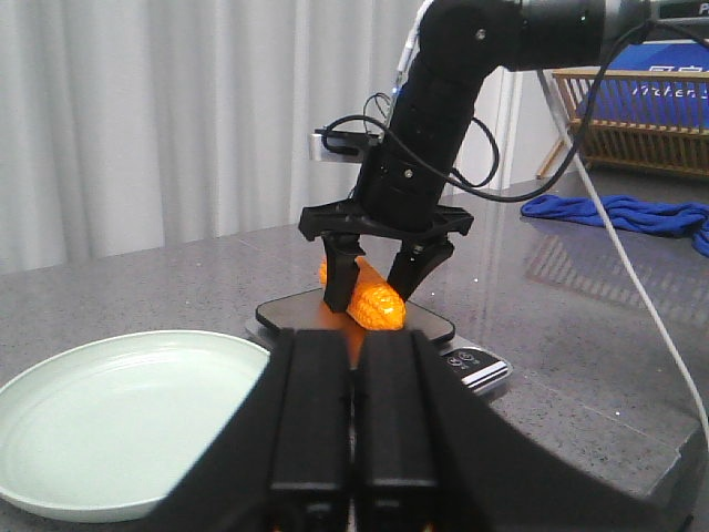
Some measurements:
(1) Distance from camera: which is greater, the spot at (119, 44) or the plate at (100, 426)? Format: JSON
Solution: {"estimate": "spot at (119, 44)"}
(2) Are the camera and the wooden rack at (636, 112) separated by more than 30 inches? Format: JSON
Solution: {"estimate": true}
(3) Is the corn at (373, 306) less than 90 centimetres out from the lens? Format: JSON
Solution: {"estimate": true}
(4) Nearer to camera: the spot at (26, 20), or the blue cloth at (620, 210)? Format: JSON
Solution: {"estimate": "spot at (26, 20)"}
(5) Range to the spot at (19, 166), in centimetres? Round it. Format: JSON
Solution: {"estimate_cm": 61}
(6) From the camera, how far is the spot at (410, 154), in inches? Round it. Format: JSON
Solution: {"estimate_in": 15}
